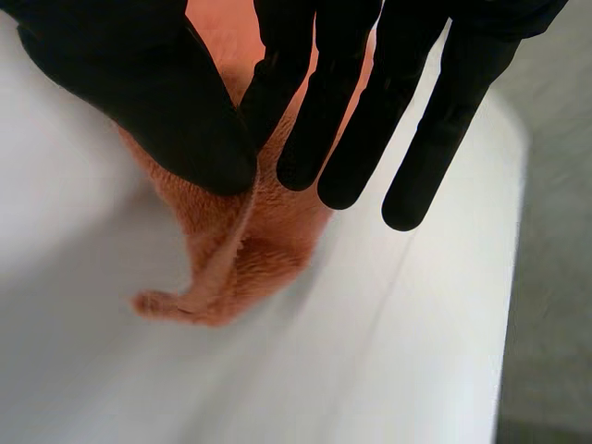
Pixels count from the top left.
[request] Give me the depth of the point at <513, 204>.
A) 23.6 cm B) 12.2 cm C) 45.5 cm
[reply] C)
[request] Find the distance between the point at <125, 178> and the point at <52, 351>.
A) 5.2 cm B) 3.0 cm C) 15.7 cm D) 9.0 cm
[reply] D)
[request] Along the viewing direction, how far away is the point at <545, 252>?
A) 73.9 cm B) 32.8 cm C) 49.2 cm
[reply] A)
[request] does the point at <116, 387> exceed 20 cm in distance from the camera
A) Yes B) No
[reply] B)
